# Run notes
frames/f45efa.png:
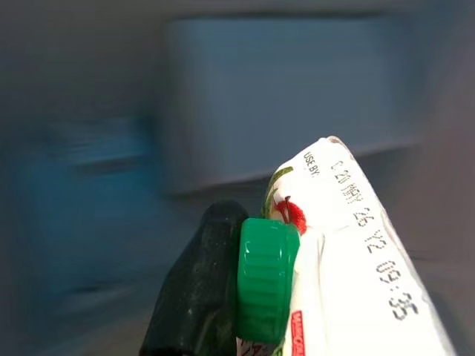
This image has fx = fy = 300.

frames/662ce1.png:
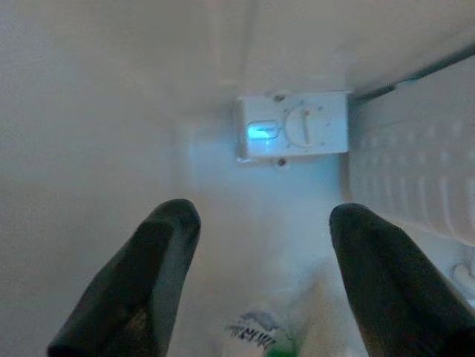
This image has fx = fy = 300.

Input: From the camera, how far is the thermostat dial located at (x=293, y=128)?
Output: 9.2 inches.
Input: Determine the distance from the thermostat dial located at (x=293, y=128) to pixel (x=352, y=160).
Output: 2.8 inches.
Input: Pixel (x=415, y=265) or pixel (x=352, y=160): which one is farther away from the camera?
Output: Pixel (x=352, y=160).
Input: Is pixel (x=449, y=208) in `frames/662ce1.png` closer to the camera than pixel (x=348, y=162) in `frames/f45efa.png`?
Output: No.
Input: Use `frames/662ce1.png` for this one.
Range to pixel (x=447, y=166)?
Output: 6.1 inches.
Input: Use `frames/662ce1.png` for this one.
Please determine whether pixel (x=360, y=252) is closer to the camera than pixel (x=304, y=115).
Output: Yes.
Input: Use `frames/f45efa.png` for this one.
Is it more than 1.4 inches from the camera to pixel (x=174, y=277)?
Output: Yes.
